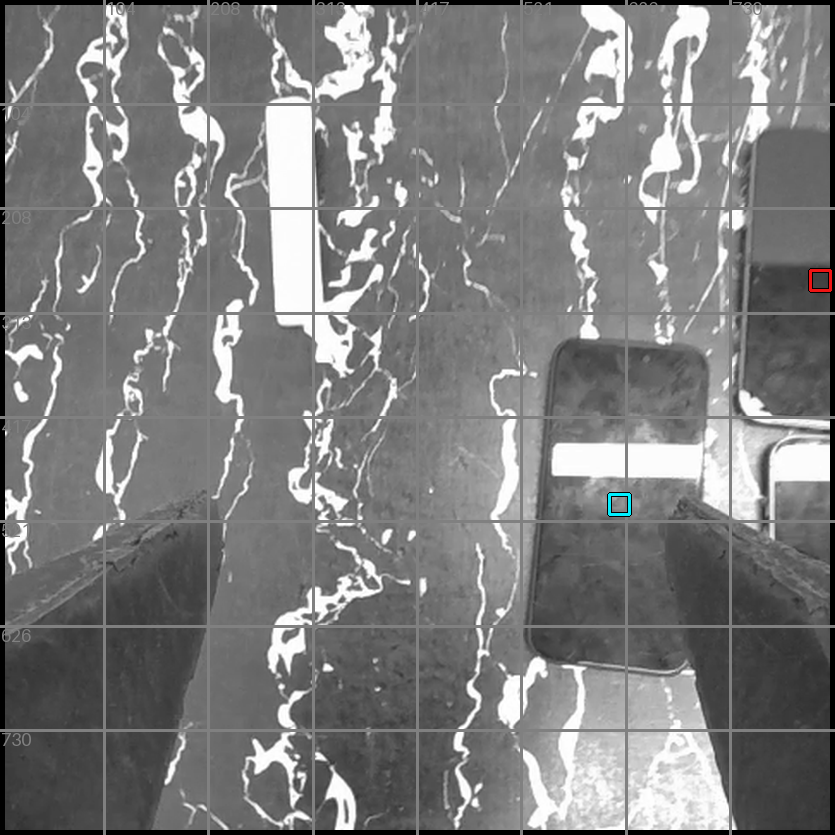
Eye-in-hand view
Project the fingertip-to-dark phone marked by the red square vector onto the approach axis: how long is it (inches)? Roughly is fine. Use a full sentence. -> Along the gripper's pointing direction, the dark phone marked by the red square lies ahead of the fingertips by 7 in.
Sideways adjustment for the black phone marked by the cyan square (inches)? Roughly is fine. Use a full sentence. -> Relative to the jaws, the side-to-side position of the black phone marked by the cyan square is 3 in to the right.
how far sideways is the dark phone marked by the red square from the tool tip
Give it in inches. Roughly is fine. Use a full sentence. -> The left/right gap between the gripper fingers and the dark phone marked by the red square measures 7 in to the right.
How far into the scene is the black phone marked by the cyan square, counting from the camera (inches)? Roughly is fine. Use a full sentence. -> From where the picture was taken, the black phone marked by the cyan square is about 13 in away.
